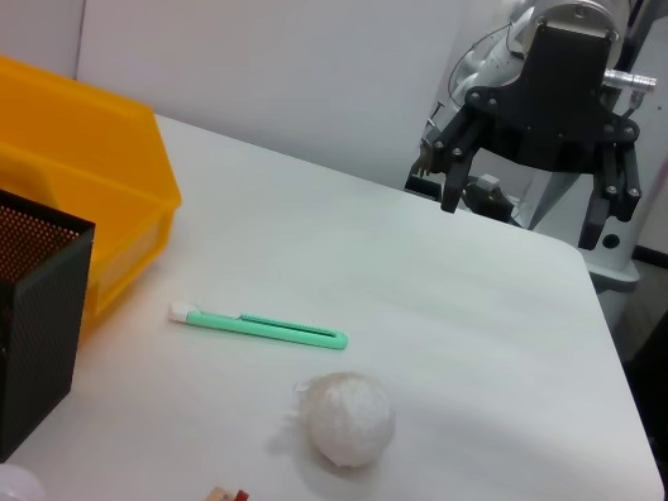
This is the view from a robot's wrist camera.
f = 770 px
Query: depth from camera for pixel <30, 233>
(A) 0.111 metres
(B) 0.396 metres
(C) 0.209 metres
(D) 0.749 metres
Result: B
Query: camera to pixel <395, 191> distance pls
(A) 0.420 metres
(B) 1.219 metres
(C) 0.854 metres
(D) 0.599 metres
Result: C
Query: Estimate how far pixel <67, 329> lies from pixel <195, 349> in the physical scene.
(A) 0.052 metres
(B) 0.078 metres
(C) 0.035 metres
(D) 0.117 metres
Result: D
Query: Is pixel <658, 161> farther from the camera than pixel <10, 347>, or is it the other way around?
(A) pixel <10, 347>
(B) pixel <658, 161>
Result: B
